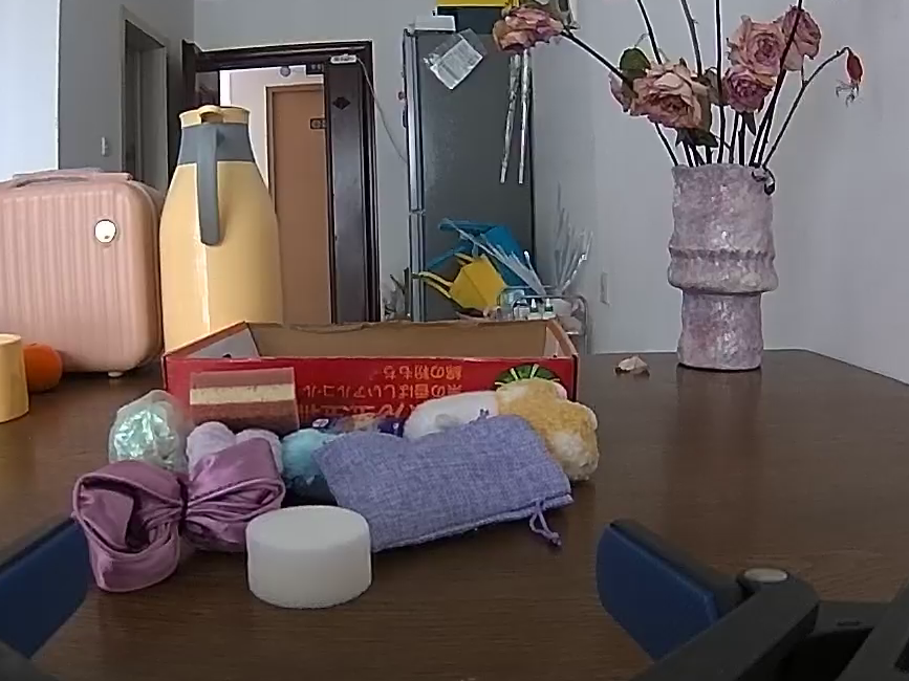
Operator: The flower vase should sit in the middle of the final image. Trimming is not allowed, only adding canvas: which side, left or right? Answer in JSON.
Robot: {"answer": "right"}
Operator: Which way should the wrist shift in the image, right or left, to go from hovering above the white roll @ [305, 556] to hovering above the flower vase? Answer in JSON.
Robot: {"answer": "right"}
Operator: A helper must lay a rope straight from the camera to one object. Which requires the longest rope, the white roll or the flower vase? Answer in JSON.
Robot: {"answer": "the flower vase"}
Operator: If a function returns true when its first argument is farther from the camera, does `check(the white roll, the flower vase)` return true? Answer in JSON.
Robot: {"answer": "no"}
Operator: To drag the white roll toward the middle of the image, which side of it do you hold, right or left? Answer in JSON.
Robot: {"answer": "right"}
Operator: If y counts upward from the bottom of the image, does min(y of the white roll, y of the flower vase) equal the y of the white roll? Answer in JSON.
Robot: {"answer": "yes"}
